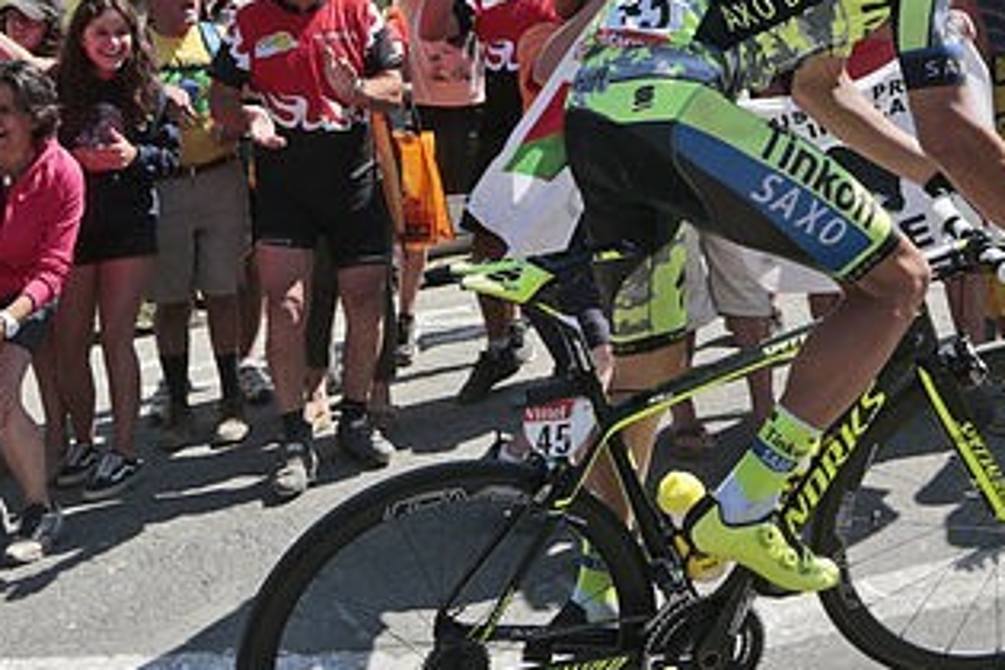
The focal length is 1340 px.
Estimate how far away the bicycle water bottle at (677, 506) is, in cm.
324.6
